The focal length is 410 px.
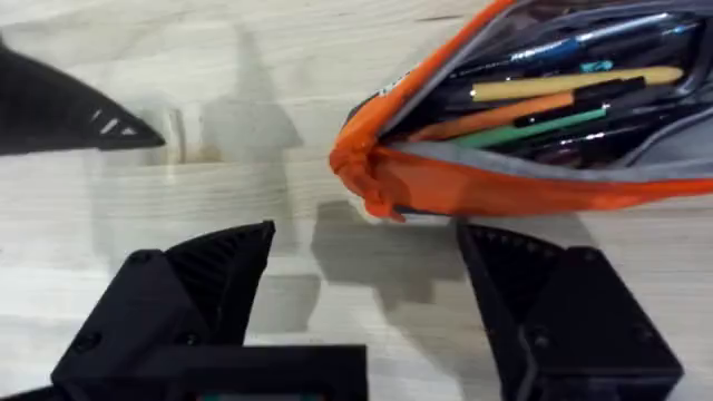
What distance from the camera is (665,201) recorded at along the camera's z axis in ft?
0.805

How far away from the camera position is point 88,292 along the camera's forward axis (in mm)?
368

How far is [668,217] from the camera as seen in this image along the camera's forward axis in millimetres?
245

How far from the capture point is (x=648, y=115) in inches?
8.46

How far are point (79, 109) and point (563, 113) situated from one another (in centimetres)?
22.9

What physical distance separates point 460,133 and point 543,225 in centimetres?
8.5

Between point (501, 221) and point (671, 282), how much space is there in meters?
0.104

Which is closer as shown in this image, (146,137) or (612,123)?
(146,137)

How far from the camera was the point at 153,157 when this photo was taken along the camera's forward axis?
1.130ft

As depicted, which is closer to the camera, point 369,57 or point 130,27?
point 369,57

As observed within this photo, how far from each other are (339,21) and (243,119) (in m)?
0.105

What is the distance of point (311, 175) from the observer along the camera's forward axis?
0.307 metres

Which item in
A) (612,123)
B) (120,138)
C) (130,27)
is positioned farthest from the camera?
(130,27)

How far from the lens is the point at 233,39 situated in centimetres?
32.1

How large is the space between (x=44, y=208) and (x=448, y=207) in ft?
1.229

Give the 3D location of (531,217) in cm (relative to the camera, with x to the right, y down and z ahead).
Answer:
(11.1, 1.5, 26.6)

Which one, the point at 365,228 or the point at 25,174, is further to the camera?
the point at 25,174

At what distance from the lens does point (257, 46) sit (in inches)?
12.41

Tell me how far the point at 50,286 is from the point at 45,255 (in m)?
0.030

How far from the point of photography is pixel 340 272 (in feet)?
0.996

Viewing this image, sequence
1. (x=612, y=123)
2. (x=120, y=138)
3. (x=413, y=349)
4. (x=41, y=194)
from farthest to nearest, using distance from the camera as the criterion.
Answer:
(x=41, y=194), (x=413, y=349), (x=612, y=123), (x=120, y=138)

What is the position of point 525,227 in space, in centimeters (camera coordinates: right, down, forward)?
(10.7, 2.2, 26.7)

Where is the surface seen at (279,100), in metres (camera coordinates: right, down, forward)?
(-0.063, -0.072, 0.312)
